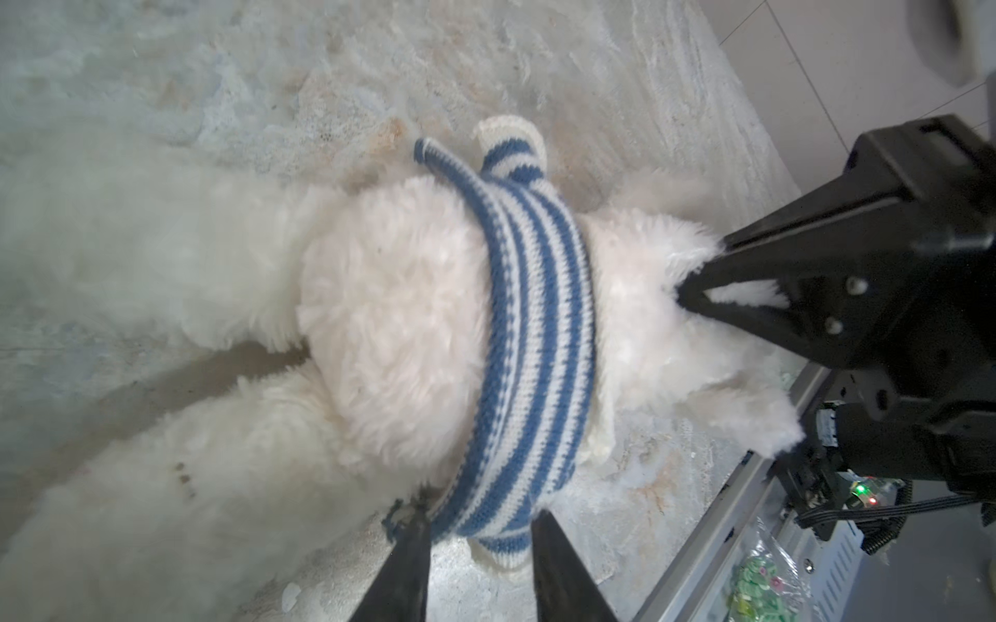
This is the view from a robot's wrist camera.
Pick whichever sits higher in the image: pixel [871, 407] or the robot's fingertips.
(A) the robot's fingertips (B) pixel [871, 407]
B

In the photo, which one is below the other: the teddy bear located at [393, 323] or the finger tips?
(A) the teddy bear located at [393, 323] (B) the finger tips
B

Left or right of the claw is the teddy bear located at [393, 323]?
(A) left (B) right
A

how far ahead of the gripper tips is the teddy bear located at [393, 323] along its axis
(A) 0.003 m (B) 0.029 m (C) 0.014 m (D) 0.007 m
B

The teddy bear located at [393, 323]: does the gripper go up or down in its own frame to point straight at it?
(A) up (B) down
A

